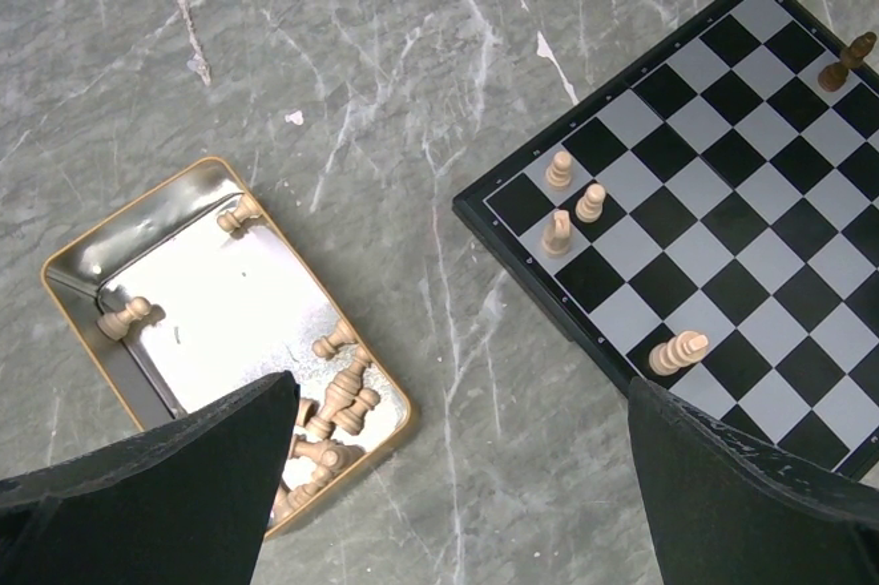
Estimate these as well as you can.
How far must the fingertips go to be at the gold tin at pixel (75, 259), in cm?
Measured from the fingertips, the gold tin at pixel (75, 259) is 28.3 cm away.
